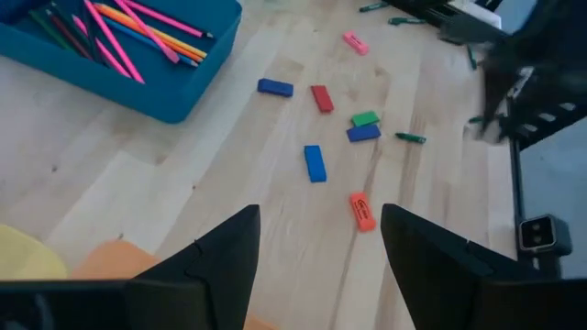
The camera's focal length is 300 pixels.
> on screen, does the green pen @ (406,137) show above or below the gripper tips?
above
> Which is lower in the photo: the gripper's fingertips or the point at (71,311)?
the point at (71,311)
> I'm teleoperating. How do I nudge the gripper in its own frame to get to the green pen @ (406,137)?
right: 15.5 cm; down: 5.3 cm; forward: 33.7 cm
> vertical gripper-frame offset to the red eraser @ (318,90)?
up: 1.3 cm
